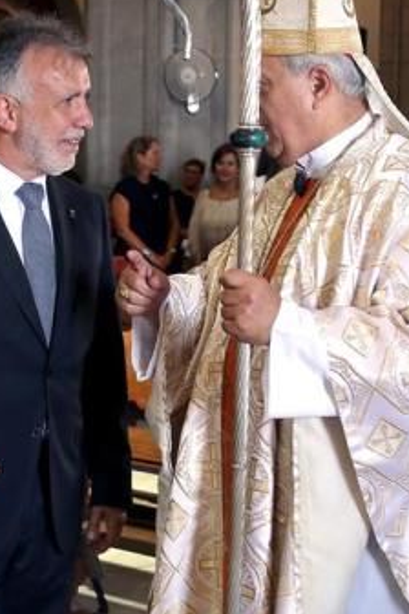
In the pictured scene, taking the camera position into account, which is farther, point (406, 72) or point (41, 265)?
point (406, 72)

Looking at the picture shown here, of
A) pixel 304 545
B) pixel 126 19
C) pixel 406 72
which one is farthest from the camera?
pixel 406 72

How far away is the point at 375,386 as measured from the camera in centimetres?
256

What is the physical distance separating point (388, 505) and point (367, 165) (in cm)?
59

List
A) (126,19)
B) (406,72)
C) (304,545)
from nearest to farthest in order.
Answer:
(304,545) < (126,19) < (406,72)

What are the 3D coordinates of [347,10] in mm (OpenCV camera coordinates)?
(248, -512, 2755)

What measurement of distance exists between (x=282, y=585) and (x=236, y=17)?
7.43 m

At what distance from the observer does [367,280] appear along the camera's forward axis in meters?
2.68

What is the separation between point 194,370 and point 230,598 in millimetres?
596

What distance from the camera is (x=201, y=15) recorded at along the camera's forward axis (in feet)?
32.0

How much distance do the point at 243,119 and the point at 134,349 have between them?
2.37 feet

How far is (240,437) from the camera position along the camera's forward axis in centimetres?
240

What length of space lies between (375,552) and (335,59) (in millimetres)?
858

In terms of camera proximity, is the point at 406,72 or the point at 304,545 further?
the point at 406,72

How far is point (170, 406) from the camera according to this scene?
9.89ft

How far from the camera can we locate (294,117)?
2789 millimetres

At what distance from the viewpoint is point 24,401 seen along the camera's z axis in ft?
9.67

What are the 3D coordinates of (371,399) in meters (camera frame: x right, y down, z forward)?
(0.27, 0.15, 2.57)

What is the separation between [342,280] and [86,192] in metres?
0.71

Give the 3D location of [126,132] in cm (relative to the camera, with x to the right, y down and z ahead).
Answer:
(-51, -114, 1032)

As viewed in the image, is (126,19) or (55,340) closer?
(55,340)

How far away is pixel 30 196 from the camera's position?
9.91 feet

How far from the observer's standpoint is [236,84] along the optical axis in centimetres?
1002
